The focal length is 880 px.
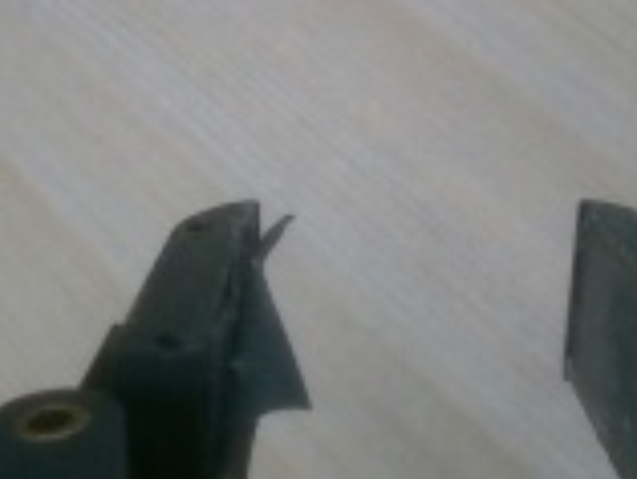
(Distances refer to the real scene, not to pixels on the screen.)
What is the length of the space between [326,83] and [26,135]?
0.218 feet

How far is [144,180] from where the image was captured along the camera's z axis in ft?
0.608

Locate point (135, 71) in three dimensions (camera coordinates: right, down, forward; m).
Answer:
(-0.040, -0.037, 0.195)

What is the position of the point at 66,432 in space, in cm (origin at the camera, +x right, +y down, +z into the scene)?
(-2.0, 1.5, 6.9)

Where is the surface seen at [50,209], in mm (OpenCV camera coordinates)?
(-56, -6, 185)

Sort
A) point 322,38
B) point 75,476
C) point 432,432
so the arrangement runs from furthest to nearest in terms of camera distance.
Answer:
1. point 322,38
2. point 432,432
3. point 75,476

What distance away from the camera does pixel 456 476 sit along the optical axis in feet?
0.519

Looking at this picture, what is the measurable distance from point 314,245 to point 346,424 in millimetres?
36

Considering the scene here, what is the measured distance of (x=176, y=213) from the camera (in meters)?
0.182

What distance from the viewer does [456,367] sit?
0.165 metres

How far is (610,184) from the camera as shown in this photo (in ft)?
0.571

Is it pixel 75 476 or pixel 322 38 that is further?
pixel 322 38

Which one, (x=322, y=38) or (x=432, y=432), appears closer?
(x=432, y=432)

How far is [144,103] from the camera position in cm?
19.2

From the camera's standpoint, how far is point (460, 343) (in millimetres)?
166

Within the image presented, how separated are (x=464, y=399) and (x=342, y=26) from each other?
8.5 centimetres

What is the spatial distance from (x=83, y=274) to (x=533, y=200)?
0.301ft

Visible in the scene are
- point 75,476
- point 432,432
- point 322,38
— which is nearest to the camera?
point 75,476

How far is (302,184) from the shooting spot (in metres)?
0.181

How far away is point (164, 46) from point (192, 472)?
139 mm

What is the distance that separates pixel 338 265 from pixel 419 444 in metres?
0.038

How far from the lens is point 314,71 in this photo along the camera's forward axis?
190mm

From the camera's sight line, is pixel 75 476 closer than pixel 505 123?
Yes
